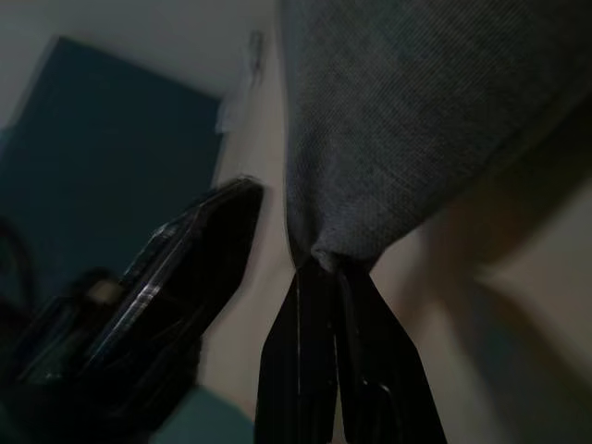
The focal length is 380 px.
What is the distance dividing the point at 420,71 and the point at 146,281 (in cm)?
8.5

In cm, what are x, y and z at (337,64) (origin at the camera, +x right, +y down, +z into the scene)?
(0.9, -3.4, 8.2)

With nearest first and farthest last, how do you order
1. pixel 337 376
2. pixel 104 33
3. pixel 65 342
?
pixel 337 376 → pixel 65 342 → pixel 104 33

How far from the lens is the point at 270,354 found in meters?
0.07

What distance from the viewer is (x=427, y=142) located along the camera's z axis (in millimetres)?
74

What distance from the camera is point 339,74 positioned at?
0.08m

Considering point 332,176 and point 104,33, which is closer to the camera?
point 332,176

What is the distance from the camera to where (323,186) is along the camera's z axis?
9.0 centimetres

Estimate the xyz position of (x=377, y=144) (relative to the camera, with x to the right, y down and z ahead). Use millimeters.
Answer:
(18, -16, 80)

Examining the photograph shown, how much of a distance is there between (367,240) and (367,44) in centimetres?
4.1

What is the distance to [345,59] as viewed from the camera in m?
0.08

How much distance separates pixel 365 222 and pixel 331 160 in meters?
0.02

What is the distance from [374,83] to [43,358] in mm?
115

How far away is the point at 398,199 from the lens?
8.1cm

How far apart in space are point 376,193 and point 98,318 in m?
0.08

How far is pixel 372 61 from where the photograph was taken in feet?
0.25

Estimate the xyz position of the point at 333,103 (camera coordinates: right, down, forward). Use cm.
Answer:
(0.9, -2.6, 8.5)

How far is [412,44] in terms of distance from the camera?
69mm

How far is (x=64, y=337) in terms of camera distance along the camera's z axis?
10.5 cm

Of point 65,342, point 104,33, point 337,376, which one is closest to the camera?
point 337,376

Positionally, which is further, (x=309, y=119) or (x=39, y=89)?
(x=39, y=89)
